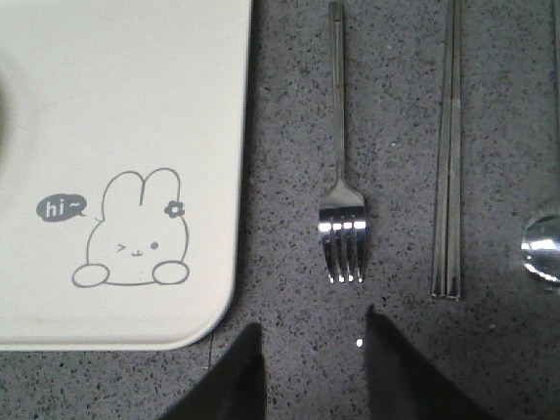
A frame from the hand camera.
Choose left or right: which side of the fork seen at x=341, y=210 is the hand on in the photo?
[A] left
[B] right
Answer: A
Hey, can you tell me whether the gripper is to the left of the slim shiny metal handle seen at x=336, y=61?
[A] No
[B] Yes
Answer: B
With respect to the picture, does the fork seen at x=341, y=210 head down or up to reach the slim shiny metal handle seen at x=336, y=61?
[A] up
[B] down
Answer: A
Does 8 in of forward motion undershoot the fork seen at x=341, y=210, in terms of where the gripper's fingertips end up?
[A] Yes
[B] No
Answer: B
